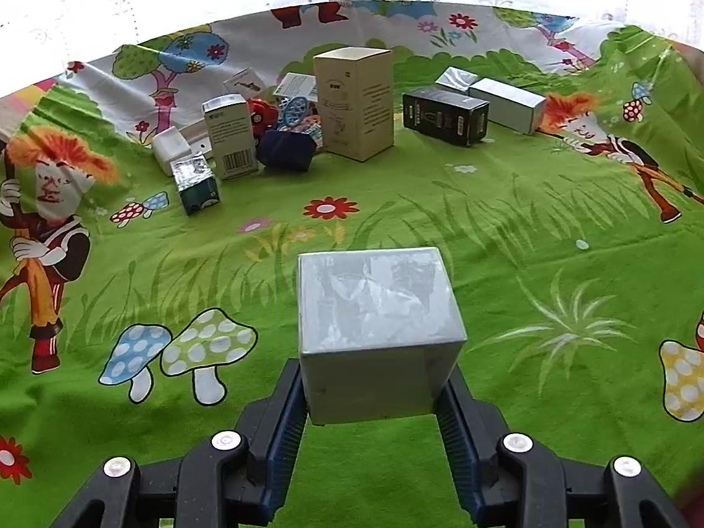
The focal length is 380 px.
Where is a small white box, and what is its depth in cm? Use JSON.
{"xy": [381, 331], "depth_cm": 8.7}
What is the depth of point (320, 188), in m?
0.309
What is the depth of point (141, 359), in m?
0.187
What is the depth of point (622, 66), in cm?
37.9
